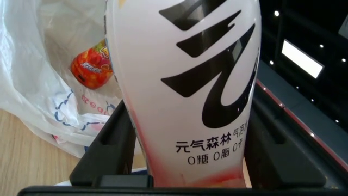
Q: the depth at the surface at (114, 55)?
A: 6.3 centimetres
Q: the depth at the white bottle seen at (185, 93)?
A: 6.3 centimetres
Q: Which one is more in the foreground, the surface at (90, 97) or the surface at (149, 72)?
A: The surface at (149, 72)
